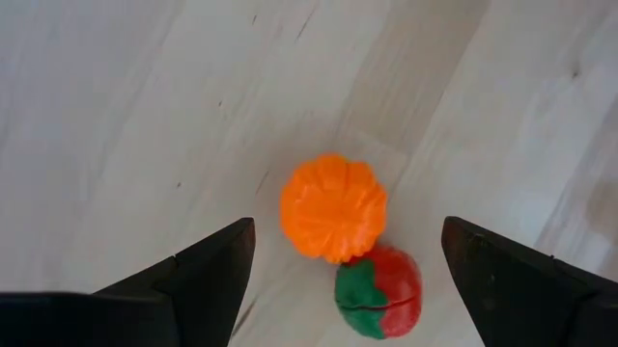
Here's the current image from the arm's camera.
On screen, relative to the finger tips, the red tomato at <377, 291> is lower.
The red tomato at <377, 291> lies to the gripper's right.
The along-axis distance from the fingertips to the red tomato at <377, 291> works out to 1.1 cm.
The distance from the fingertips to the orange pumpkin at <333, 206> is 2.2 cm.
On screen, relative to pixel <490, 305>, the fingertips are higher.
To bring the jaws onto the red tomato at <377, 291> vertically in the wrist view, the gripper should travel 3.5 cm down.
